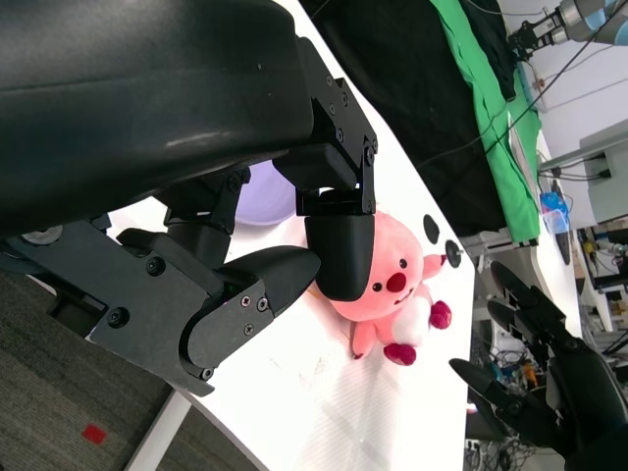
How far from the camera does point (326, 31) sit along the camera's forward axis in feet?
2.849

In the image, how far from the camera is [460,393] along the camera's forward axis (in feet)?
2.160

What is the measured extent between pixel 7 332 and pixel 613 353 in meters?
2.924

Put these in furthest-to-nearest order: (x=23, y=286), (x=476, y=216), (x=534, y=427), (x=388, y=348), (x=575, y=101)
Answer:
(x=575, y=101) > (x=476, y=216) > (x=23, y=286) > (x=388, y=348) > (x=534, y=427)

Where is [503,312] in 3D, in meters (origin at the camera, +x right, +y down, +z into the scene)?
(0.175, 0.073, 0.368)

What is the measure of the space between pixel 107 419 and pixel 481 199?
1.063 meters

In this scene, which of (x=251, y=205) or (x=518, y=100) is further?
(x=518, y=100)

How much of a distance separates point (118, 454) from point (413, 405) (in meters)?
0.696

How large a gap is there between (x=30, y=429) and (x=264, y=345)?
0.692m

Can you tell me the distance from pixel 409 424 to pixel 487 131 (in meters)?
0.730

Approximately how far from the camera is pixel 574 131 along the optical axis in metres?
2.149

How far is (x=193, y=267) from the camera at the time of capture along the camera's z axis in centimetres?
9.7

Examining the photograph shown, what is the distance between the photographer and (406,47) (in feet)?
2.818

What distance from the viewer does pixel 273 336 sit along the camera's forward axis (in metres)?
0.374

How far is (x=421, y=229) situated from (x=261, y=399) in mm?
465

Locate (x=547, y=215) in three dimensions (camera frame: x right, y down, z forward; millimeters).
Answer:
(807, -72, 1370)

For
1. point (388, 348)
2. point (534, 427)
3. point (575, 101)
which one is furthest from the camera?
point (575, 101)

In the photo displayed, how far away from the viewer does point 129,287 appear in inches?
3.23

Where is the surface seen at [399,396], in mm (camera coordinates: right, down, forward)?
(108, 216, 519)

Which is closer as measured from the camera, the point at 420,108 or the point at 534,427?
the point at 534,427

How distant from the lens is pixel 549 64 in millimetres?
1829

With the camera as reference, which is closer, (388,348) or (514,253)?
(388,348)

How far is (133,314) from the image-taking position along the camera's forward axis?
3.31 inches
